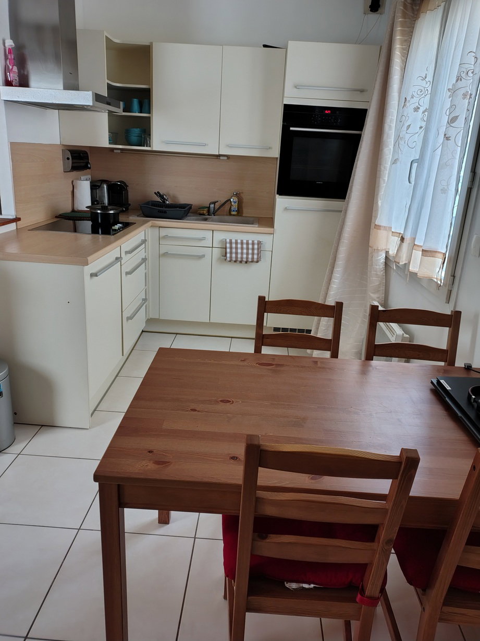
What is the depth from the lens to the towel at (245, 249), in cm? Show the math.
Opposite edges: (225, 251), (261, 251)
Real span across the view ≈ 27.0 cm
Apparent span = 261 - 225 = 36 px
Focal length ≈ 460 px
Depth = focal length * real span / apparent span = 460 * 27.0 / 36 = 345.0 cm
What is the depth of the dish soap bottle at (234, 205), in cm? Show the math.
Opposite edges: (234, 192), (234, 215)
Real span across the view ≈ 20.0 cm
Apparent span = 215 - 192 = 23 px
Depth = focal length * real span / apparent span = 460 * 20.0 / 23 = 400.0 cm
